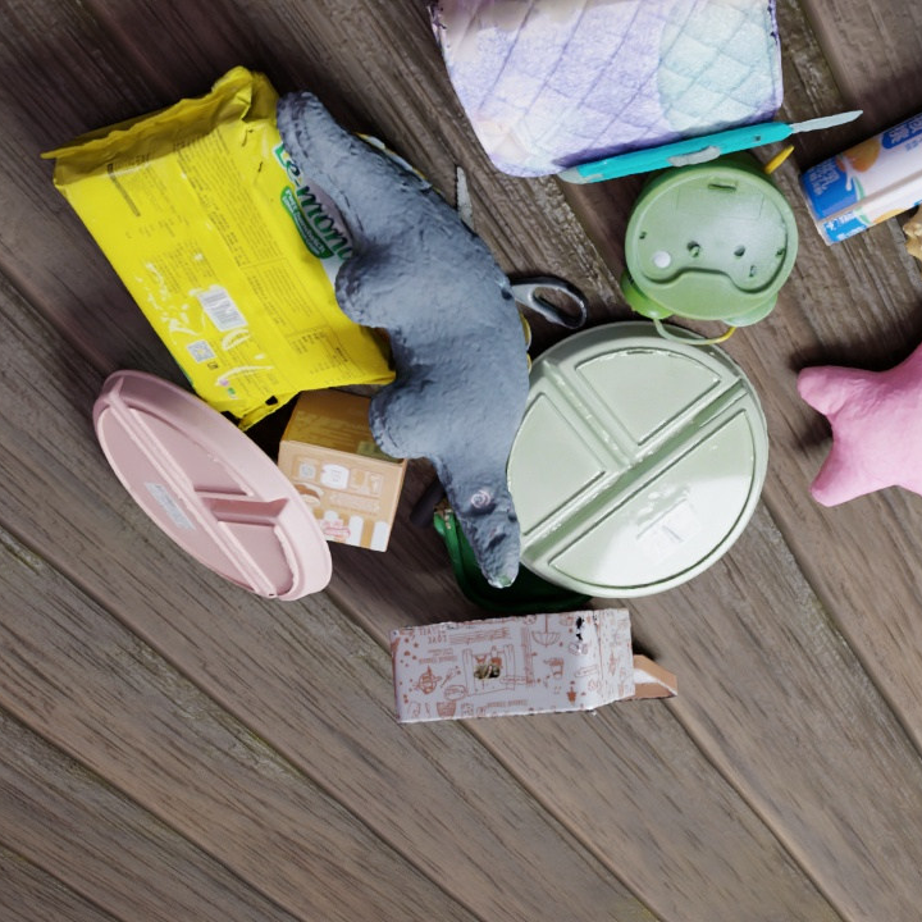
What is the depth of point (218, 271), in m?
0.767
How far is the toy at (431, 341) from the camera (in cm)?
80.3
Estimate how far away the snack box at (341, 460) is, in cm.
93.7
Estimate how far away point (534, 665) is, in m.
0.986
